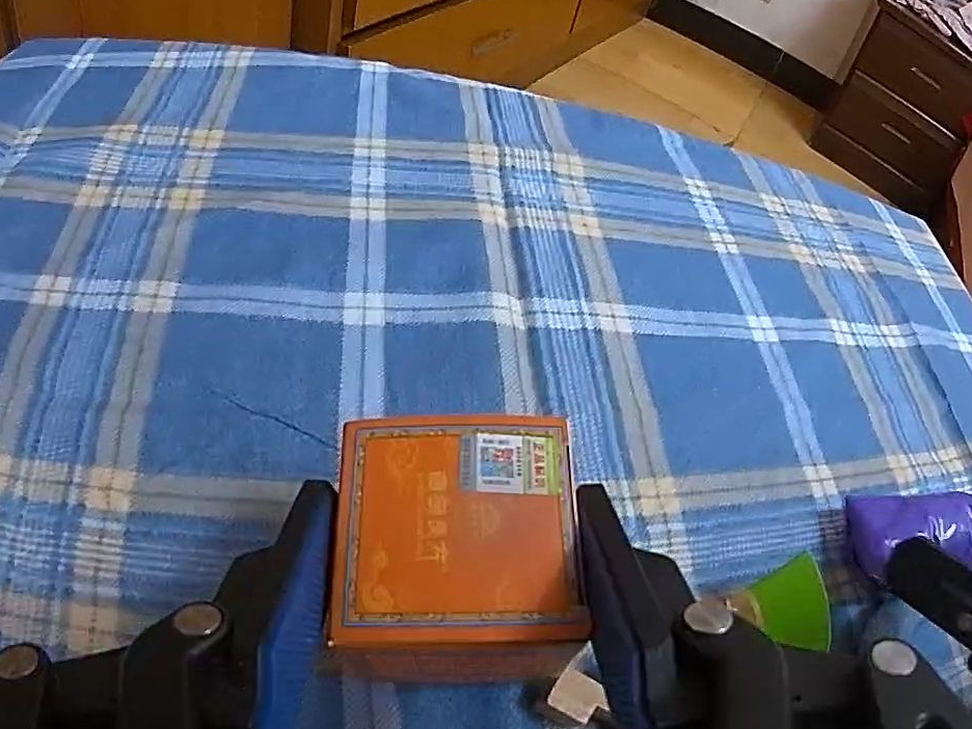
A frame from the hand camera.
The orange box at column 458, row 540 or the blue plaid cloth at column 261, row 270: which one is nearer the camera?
The orange box.
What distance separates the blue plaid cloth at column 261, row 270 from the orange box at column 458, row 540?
~12.8 centimetres.
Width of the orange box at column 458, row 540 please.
~4.1 centimetres.
